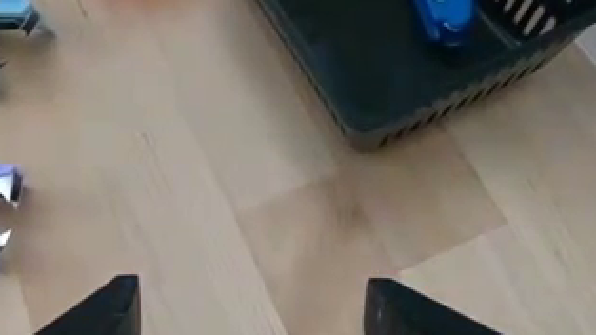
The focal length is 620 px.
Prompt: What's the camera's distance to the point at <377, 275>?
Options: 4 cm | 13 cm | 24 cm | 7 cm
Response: 24 cm

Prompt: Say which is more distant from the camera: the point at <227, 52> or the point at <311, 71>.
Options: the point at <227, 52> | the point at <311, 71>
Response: the point at <227, 52>

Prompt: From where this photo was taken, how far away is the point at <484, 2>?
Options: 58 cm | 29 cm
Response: 29 cm

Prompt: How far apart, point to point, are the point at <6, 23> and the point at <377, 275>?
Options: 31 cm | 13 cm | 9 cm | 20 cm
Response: 20 cm

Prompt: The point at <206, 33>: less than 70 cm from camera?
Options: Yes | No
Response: Yes

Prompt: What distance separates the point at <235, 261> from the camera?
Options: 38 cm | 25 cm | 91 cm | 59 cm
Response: 25 cm

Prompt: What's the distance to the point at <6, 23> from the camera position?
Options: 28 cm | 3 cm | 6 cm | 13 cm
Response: 28 cm

